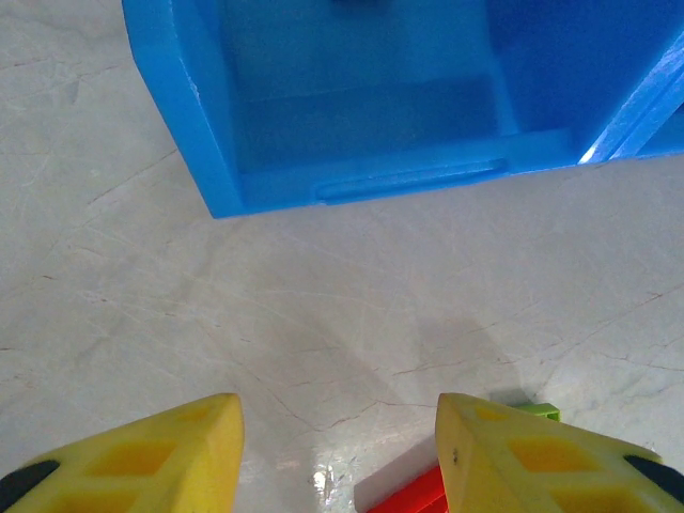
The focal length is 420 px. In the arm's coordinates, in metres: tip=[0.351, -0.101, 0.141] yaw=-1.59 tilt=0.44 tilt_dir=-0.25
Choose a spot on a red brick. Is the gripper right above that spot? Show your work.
Red brick: pixel (413, 494)
Going straight down, the gripper lands at: (312, 320)
Gap right in the picture ≈ 0.051 m
Gap up in the picture ≈ -0.092 m
Picture right, in the arm's axes = (cos(yaw), sin(yaw)) = (cos(-1.59), sin(-1.59)) = (-0.019, -1.000)
Picture up, in the arm's axes = (-sin(yaw), cos(yaw)) = (1.000, -0.019)
Move = gap right × picture right + gap up × picture up = 0.051 × (-0.019, -1.000) + (-0.092) × (1.000, -0.019) = (-0.093, -0.049) m
Target = tip + move = (0.351, -0.101) + (-0.093, -0.049) = (0.258, -0.150) m
Distance to move = √((-0.093)² + (-0.049)²) = 0.105 m
Lined up (within 0.02 m)? 0.105 ≥ 0.02, so no
